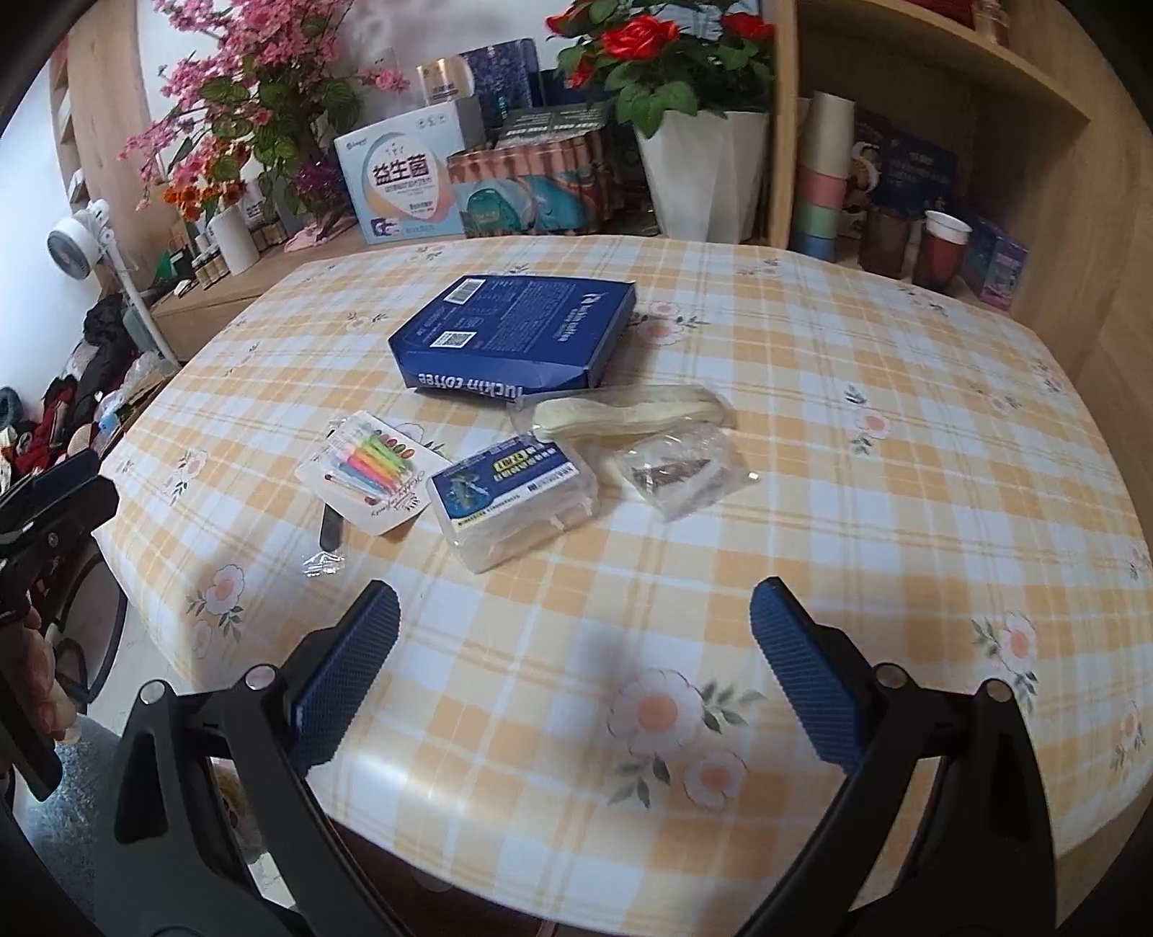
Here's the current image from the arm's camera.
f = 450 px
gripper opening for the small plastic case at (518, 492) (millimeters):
76
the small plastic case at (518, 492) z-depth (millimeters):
211
